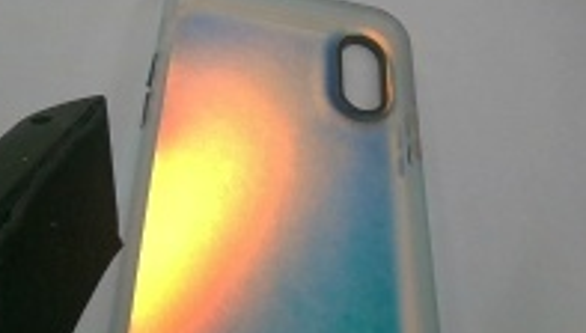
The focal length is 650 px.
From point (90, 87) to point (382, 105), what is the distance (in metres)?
0.084

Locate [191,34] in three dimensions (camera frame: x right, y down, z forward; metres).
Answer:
(-0.030, -0.039, 0.189)

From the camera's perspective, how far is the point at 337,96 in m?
0.191

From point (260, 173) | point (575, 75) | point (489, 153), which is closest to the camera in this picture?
point (260, 173)

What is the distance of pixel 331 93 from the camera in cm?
19.1

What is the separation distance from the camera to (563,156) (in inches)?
7.95

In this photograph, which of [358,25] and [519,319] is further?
[358,25]

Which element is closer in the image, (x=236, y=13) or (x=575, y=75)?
(x=236, y=13)

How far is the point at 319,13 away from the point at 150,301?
0.337ft

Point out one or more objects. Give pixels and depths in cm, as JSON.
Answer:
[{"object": "phone case", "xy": [278, 260], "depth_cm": 16.7}]

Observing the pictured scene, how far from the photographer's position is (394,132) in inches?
7.51

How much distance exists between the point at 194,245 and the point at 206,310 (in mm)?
16

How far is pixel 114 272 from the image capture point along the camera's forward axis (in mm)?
158

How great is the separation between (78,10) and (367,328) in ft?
0.390

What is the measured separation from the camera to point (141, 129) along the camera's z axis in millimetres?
174

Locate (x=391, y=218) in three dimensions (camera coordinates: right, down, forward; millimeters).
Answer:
(27, 14, 179)

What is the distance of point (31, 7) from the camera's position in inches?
7.11

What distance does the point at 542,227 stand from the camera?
0.189m
